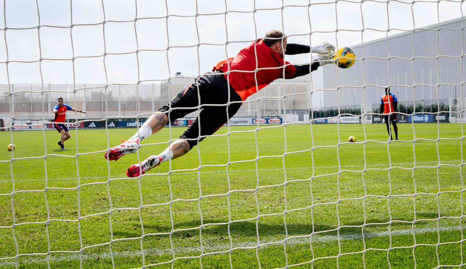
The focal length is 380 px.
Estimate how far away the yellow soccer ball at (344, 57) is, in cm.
374.8
